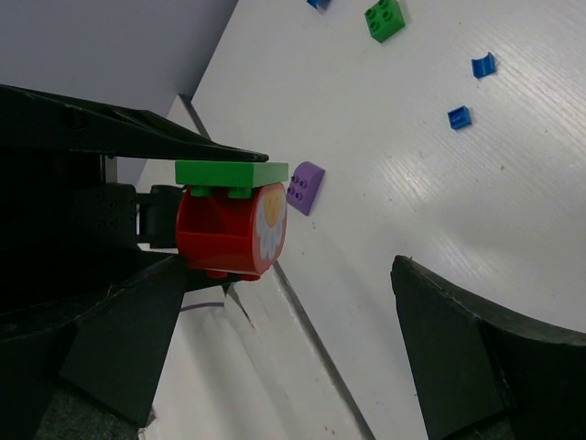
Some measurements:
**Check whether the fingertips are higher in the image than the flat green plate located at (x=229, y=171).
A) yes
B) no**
B

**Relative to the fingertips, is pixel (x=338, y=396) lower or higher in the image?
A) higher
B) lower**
B

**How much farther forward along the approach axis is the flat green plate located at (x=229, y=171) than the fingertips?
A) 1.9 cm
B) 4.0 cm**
A

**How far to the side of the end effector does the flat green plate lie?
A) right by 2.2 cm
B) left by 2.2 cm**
B

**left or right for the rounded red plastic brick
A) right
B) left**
B

